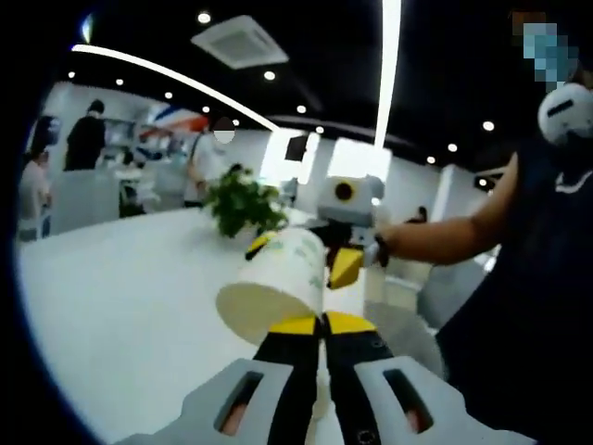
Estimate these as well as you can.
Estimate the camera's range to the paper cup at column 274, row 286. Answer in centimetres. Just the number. 9.5
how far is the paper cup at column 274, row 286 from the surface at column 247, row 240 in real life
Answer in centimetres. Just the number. 79.2
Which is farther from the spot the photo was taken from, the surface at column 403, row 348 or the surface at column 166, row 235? surface at column 166, row 235
